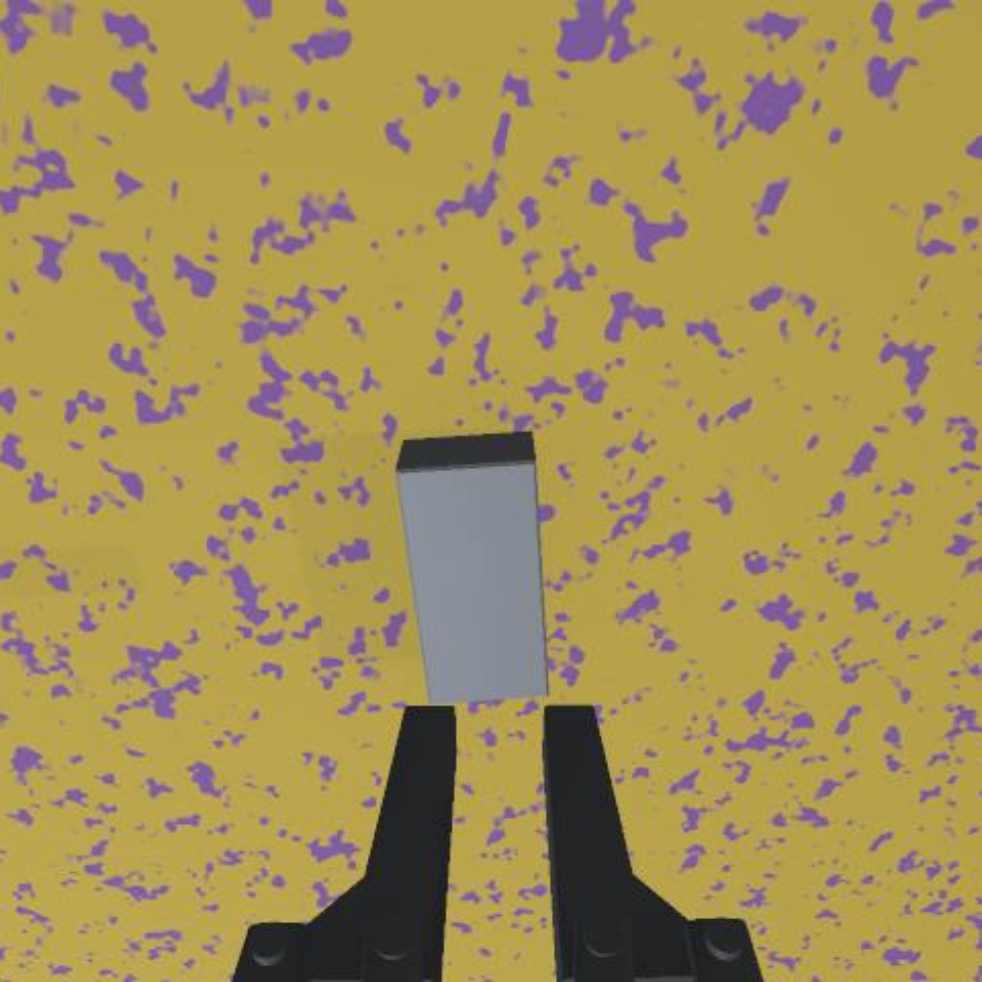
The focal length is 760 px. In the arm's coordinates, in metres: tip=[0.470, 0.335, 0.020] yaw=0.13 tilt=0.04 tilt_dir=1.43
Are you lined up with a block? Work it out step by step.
Block: at (475, 565)
Where the gripper would land: (497, 595)
Gap right in the picture ≈ -0.005 m
Gap up in the picture ≈ 0.009 m
Picture right, in the arm's axes = (cos(yaw), sin(yaw)) = (cos(0.13), sin(0.13)) = (0.992, 0.130)
Picture up, in the arm's axes = (-sin(yaw), cos(yaw)) = (-0.130, 0.992)
Move = gap right * picture right + gap up * picture up = -0.005 * (0.992, 0.130) + 0.009 * (-0.130, 0.992) = (-0.006, 0.008) m
New position = tip + move = (0.470, 0.335) + (-0.006, 0.008) = (0.464, 0.343) m
Length of the move = sqrt((-0.006)^2 + 0.008^2) = 0.010 m
Lined up (within 0.02 m)? 0.010 < 0.02, so yes
